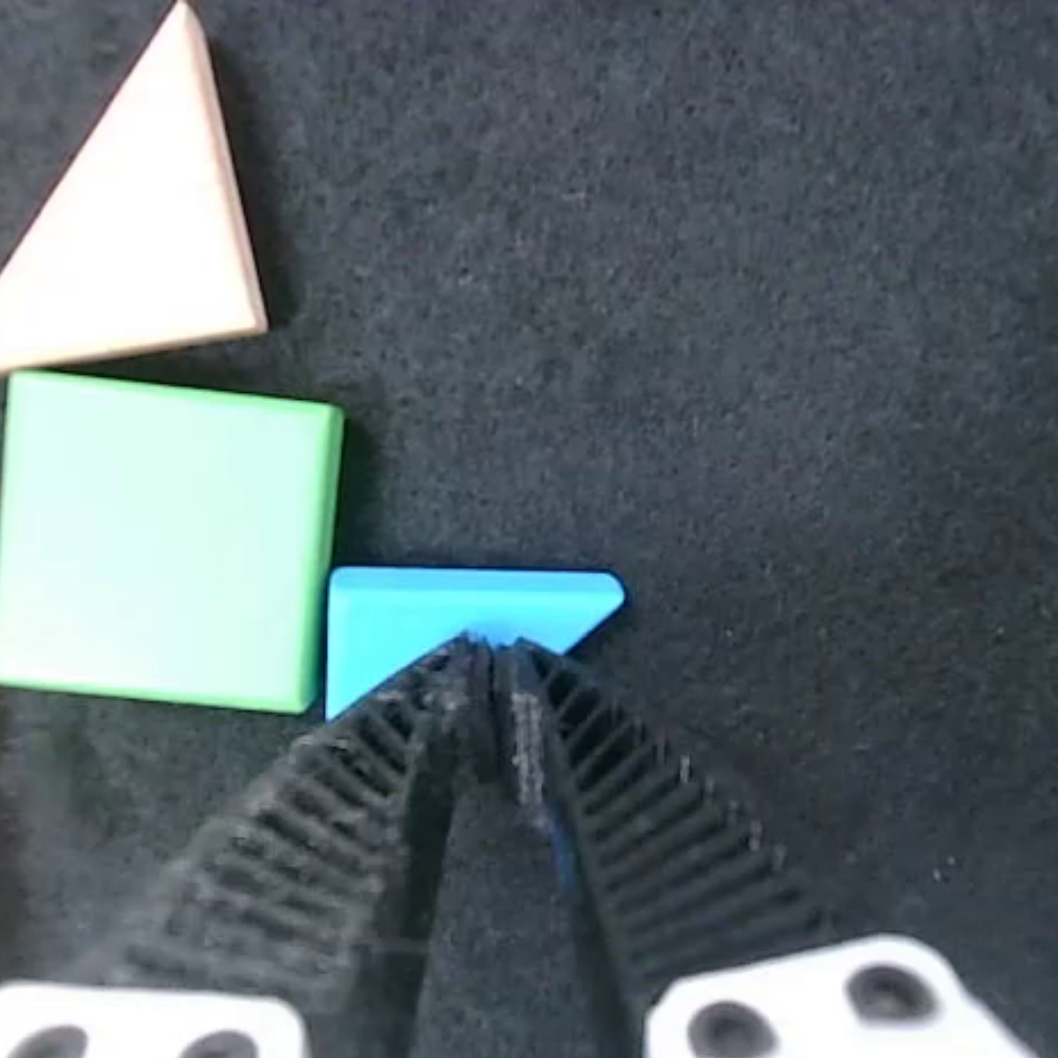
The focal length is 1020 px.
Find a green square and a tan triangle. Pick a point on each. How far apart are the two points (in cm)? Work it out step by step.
Green square: pixel (164, 510), depth ≈ 11.8 cm
Tan triangle: pixel (135, 262), depth ≈ 11.8 cm
Difference in the image plane ≈ 2.9 cm
Depth difference = 11.8 - 11.8 = 0.0 cm
Straight-line distance = √(difference in the image plane² + depth difference²) = √(2.9² + 0.0²) = 2.9 cm
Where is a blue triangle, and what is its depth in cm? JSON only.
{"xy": [392, 615], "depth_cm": 12.2}
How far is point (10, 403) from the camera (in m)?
0.12
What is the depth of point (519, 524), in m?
0.13
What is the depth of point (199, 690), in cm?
12.0
